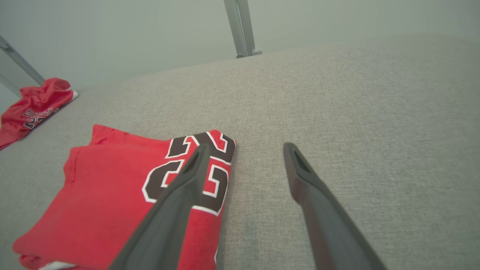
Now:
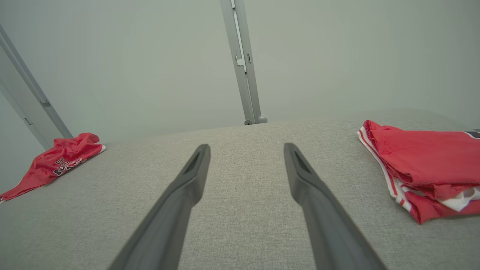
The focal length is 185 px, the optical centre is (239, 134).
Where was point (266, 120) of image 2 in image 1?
[260, 52]
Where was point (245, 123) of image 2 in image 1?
[236, 57]
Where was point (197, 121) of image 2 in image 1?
[182, 58]
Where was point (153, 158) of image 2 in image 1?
[127, 102]
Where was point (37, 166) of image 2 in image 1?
[4, 120]
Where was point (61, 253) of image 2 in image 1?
[38, 210]
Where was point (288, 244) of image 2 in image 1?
[277, 196]
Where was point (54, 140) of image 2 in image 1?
[21, 90]
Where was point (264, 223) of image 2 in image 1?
[250, 172]
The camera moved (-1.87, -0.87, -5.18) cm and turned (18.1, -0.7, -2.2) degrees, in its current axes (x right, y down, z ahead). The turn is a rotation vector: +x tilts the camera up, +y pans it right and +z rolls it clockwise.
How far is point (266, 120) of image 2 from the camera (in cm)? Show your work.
Match in image 1: (260, 52)
Lens distortion: small
Without the rotation = (260, 52) rotated by (-18.1, 0.7, 2.2) degrees = (262, 116)
Shift in x = 262 - 266 = -4 px, too small to triangulate
Depth ~ 81.3 cm
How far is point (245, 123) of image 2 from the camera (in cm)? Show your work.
Match in image 1: (236, 57)
Lens distortion: small
Without the rotation = (236, 57) rotated by (-18.1, 0.7, 2.2) degrees = (240, 119)
Shift in x = 240 - 245 = -5 px, too small to triangulate
Depth ~ 82.6 cm
